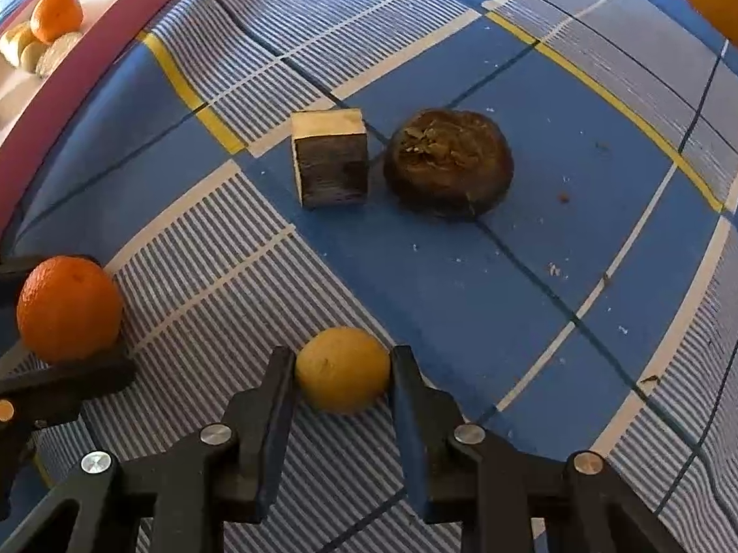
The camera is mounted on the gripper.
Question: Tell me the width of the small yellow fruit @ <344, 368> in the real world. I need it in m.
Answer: ~0.026 metres

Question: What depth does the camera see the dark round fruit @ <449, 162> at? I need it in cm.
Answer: ~12.5 centimetres

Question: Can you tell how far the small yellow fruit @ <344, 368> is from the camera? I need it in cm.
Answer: ~10.3 centimetres

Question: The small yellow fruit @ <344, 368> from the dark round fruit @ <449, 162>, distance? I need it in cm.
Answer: ~7.2 centimetres

